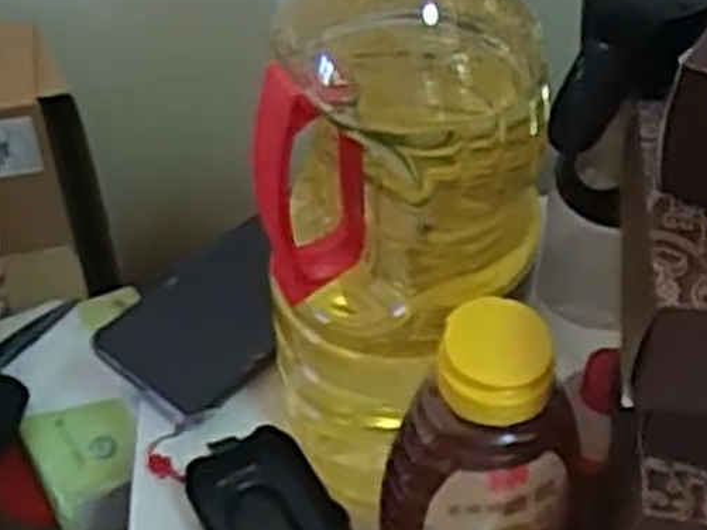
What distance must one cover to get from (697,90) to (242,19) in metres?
0.602

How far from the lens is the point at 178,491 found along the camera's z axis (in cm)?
51.7

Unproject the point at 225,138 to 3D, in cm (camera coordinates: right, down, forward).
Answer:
(-10.9, -10.9, 95.8)

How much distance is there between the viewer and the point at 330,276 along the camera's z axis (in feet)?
1.423

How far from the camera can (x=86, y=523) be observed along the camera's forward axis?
63.7 cm

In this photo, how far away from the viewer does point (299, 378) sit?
0.488 metres

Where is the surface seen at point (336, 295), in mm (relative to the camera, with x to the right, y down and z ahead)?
(-6, 11, 437)

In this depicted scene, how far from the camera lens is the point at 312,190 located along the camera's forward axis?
19.08 inches

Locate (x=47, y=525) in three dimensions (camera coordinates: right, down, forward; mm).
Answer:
(-175, 148, 667)

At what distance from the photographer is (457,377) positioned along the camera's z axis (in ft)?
1.233

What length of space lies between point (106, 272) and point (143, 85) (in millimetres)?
252

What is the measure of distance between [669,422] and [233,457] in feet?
0.730

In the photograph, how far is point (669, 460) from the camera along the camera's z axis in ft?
1.183

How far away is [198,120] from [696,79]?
693 millimetres

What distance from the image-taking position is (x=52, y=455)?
0.634 meters

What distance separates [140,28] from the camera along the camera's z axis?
0.856 metres
